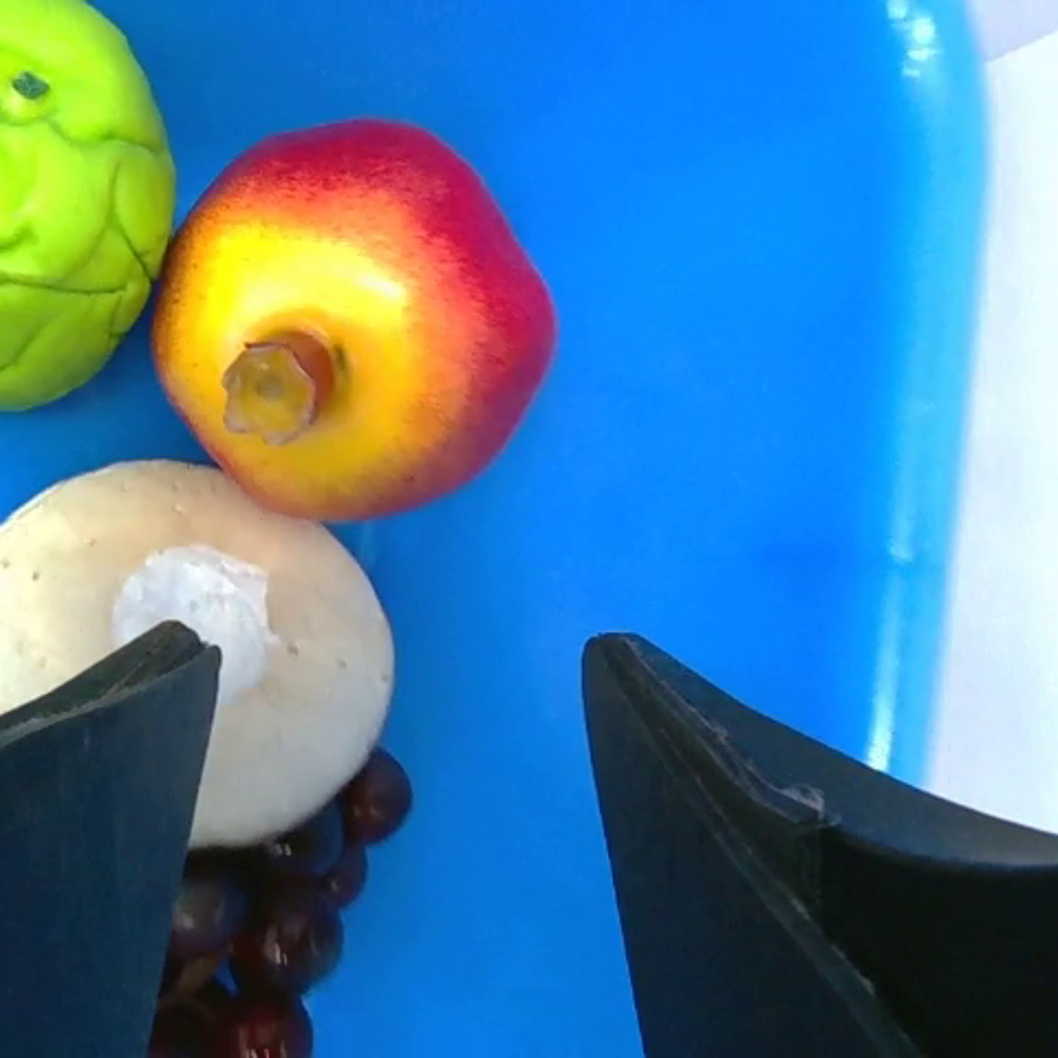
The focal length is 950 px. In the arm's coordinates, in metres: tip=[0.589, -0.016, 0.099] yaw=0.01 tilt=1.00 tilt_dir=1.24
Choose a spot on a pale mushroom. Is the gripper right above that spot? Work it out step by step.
Pale mushroom: pixel (234, 585)
Where the gripper would land: (330, 630)
Offset right in the image ≈ -0.016 m
Offset up in the image ≈ 0.008 m
Image right, in the arm's axes = (cos(yaw), sin(yaw)) = (cos(0.01), sin(0.01)) = (1.000, 0.010)
Image up, in the arm's axes = (-sin(yaw), cos(yaw)) = (-0.010, 1.000)
Move = offset right × image right + offset up × image up = -0.016 × (1.000, 0.010) + 0.008 × (-0.010, 1.000) = (-0.016, 0.008) m
New position = tip + move = (0.589, -0.016) + (-0.016, 0.008) = (0.573, -0.008) m
Distance to move = √((-0.016)² + 0.008²) = 0.018 m
Lined up (within 0.02 m)? 0.018 < 0.02, so yes
